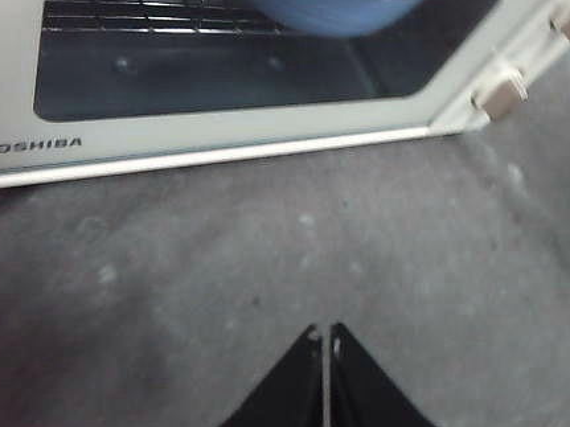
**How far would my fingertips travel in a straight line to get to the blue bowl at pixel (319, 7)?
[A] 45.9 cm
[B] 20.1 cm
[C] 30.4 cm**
[B] 20.1 cm

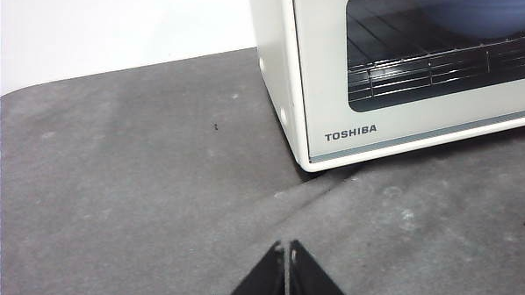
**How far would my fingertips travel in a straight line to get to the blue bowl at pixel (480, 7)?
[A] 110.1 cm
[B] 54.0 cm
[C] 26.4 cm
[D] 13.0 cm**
[C] 26.4 cm

